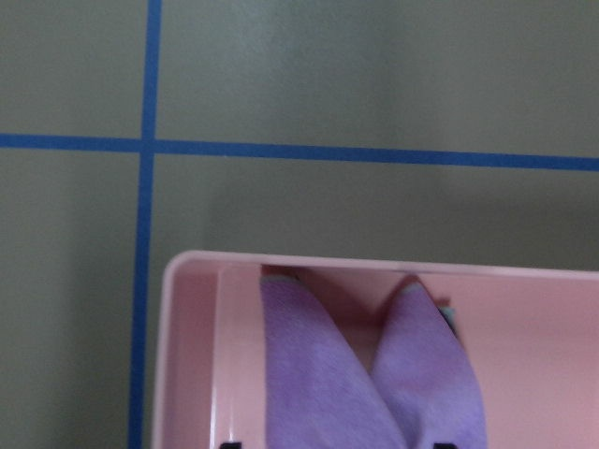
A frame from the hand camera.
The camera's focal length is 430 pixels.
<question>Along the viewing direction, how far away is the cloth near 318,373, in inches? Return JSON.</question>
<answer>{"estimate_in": 10.0}</answer>
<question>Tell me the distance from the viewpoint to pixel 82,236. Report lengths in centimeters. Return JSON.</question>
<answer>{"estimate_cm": 31.1}</answer>
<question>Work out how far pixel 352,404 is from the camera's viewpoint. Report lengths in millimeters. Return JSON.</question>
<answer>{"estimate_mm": 240}</answer>
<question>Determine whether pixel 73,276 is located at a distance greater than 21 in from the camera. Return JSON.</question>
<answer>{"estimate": false}</answer>
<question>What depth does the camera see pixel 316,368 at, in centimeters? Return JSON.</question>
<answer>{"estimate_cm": 25.6}</answer>
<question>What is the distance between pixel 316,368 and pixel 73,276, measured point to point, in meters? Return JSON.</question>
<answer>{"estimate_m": 0.187}</answer>
